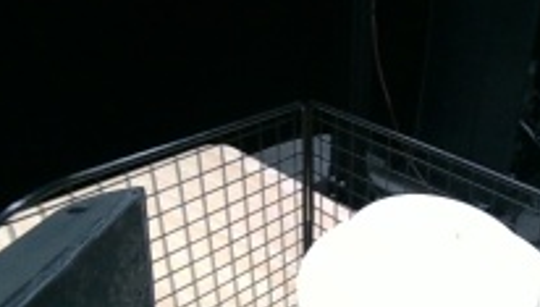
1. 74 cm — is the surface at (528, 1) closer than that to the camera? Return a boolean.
false
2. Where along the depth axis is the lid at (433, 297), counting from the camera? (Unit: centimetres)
14.9
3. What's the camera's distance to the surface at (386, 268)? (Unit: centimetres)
16.5
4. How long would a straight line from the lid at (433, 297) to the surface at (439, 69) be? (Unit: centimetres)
149.3
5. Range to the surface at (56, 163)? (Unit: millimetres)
1270
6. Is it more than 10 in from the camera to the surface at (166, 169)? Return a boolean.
true
